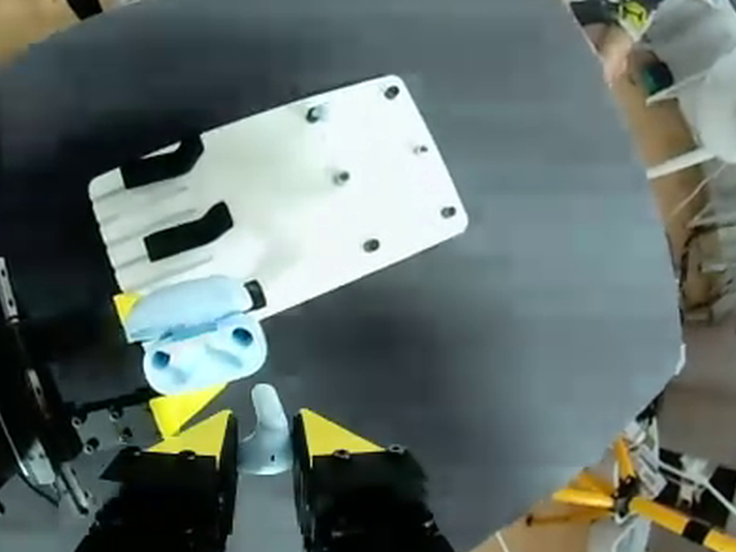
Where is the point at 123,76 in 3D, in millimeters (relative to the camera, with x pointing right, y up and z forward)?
(-211, 185, 280)

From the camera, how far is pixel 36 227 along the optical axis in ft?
0.827

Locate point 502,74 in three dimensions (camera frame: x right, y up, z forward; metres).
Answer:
(0.164, 0.224, 0.400)

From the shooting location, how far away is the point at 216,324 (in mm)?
140

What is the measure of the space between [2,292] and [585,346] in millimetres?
516

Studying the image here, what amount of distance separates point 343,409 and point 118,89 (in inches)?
13.66

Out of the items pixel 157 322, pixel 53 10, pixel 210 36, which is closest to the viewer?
pixel 157 322

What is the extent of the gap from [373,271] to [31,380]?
0.867 feet

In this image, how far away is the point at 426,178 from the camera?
1.149 feet

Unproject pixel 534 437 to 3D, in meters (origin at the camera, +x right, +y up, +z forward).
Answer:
(0.191, -0.173, 0.389)

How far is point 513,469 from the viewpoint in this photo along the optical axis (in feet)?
1.249

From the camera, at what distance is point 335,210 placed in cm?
32.3

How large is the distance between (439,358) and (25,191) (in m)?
0.402

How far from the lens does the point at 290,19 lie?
1.081 ft

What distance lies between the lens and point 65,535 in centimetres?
23.8

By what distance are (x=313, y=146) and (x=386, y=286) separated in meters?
0.132

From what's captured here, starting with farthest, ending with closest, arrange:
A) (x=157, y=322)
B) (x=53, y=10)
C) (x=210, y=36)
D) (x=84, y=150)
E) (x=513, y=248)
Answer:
(x=53, y=10)
(x=513, y=248)
(x=210, y=36)
(x=84, y=150)
(x=157, y=322)

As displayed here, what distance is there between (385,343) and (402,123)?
0.195 m

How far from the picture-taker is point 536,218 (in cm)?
39.7

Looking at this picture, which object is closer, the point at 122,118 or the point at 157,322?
the point at 157,322

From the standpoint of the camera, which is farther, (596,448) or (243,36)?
(596,448)

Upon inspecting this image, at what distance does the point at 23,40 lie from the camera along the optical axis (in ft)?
2.702

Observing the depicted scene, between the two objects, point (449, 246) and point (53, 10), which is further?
point (53, 10)
